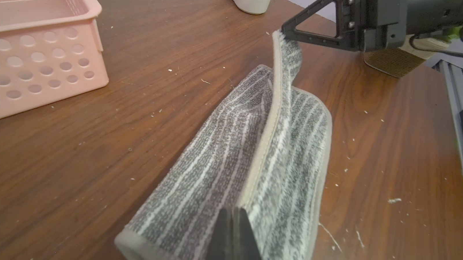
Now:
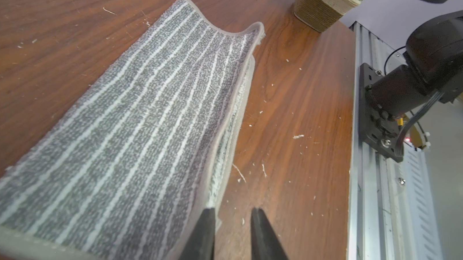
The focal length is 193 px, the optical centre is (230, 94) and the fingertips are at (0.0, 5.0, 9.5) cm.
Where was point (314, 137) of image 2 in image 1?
[416, 202]
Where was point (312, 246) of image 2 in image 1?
out of view
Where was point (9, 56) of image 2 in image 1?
[147, 124]
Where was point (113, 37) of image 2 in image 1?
[210, 102]
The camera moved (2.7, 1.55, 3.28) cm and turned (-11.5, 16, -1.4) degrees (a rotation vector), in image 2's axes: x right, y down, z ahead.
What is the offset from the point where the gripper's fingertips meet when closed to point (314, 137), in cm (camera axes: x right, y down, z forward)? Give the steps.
Same point in image 1: (416, 202)
Lens distortion: small
Corrected for the turn = (416, 202) rotated by (11.5, -16, 1.4) degrees = (322, 145)
Disparity in x = 322 − 314 = 8 px, too small to triangulate
Depth ≈ 24.2 cm
Right of the camera ≈ 10.6 cm
Down from the camera ≈ 5.0 cm
Offset = (right, down, depth) − fingertips = (10.6, 5.0, 24.2) − (0.0, 5.0, 9.5) = (10.6, 0.0, 14.7) cm
Would the fingertips close on that exact spot? no
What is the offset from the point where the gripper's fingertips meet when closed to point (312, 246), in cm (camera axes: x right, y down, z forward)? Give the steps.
Same point in image 1: out of view, so can't triangulate
Depth ≈ 17.2 cm
Right of the camera ≈ 7.3 cm
Down from the camera ≈ 12.7 cm
Offset = (right, down, depth) − fingertips = (7.3, 12.7, 17.2) − (0.0, 5.0, 9.5) = (7.3, 7.7, 7.7) cm
Would the fingertips close on that exact spot? no
